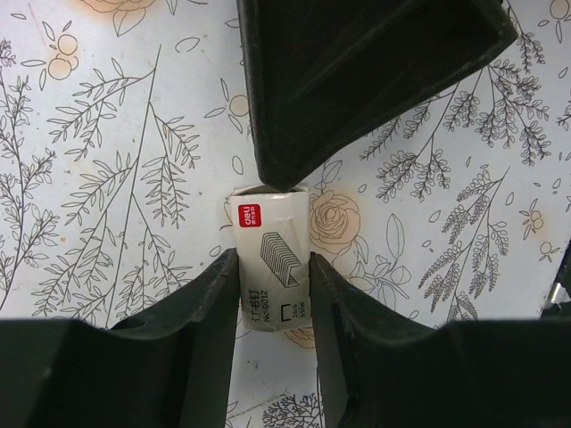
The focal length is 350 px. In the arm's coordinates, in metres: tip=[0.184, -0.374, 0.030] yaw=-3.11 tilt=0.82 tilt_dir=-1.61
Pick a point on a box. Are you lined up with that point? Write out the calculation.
Box: pixel (270, 220)
Spot straight below the gripper: (275, 259)
Error right in the image ≈ -0.003 m
Error up in the image ≈ 0.018 m
Image right, in the arm's axes = (cos(yaw), sin(yaw)) = (cos(-3.11), sin(-3.11)) = (-1.000, -0.032)
Image up, in the arm's axes = (-sin(yaw), cos(yaw)) = (0.032, -1.000)
Move = error right × image right + error up × image up = -0.003 × (-1.000, -0.032) + 0.018 × (0.032, -1.000) = (0.004, -0.018) m
New position = tip + move = (0.184, -0.374) + (0.004, -0.018) = (0.188, -0.392) m
Distance to move = √(0.004² + (-0.018)²) = 0.018 m
Lined up (within 0.02 m)? 0.018 < 0.02, so yes
